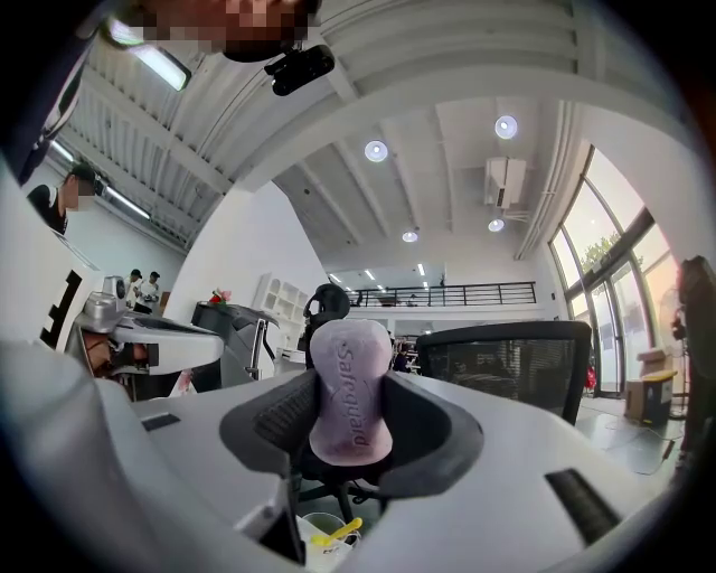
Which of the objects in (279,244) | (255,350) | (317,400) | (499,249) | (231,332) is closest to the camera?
(317,400)

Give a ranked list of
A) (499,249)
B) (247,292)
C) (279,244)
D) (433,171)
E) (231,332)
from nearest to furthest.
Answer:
1. (231,332)
2. (247,292)
3. (279,244)
4. (433,171)
5. (499,249)

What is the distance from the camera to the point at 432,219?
18.744ft

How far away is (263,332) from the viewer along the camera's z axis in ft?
4.25

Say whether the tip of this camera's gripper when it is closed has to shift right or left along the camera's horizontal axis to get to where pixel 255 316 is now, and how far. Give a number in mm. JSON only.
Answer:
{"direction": "left", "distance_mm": 806}

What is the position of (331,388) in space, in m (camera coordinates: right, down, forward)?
(-0.014, 0.057, 0.088)

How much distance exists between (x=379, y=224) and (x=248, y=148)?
5.65 metres

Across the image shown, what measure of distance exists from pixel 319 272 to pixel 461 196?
5.00 m

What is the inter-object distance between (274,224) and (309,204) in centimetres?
329.7

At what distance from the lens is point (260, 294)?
2457mm

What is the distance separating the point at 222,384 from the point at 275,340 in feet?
2.38

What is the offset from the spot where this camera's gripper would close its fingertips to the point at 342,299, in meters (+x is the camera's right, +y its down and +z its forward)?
(-0.044, -0.012, 0.567)

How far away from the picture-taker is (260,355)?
1.24m

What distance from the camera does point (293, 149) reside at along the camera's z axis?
1.13 m

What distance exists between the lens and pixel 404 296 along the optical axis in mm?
6203

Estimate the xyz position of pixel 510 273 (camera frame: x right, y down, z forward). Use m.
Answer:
(5.180, -0.523, 4.469)

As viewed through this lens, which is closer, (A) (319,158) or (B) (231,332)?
(B) (231,332)

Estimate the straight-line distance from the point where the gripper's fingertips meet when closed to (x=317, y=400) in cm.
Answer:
2.7

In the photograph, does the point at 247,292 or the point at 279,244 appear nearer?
the point at 247,292

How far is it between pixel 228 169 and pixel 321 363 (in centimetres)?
258.6

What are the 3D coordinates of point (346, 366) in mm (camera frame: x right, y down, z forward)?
(-5, 42, 87)

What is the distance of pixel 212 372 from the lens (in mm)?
786

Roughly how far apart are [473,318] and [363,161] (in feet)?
18.79

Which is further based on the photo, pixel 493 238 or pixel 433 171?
pixel 493 238

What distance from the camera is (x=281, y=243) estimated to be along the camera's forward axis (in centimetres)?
284.6

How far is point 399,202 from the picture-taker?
541.9 cm

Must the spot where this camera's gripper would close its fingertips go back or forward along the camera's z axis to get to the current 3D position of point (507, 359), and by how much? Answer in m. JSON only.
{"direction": "forward", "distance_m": 0.191}
